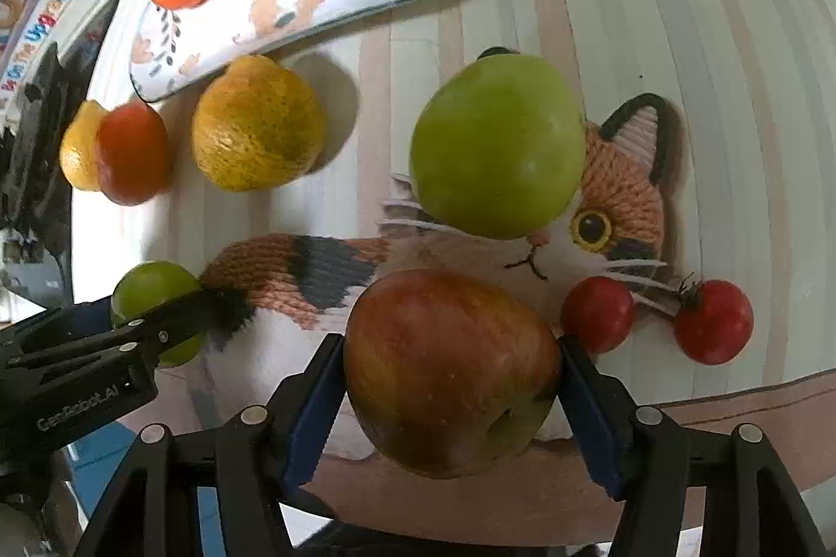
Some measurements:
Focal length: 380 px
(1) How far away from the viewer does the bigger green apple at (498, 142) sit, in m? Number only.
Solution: 0.097
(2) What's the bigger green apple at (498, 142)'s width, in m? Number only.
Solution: 0.052
